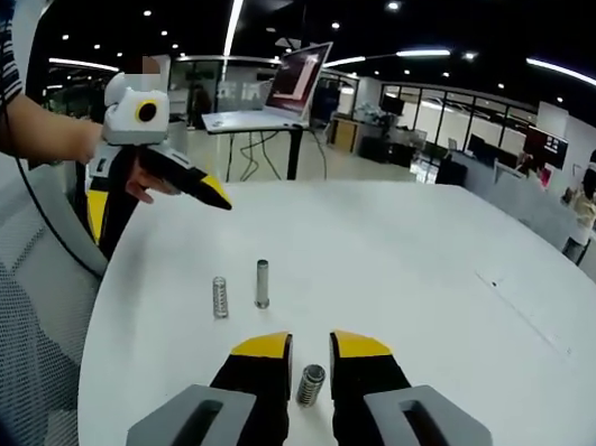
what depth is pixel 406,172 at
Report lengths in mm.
4398 millimeters.
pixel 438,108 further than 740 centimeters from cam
No.
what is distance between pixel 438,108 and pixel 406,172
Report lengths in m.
2.029 meters.
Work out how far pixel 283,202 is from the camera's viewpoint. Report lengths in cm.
50.7 centimeters.
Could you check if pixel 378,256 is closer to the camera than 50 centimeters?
Yes.
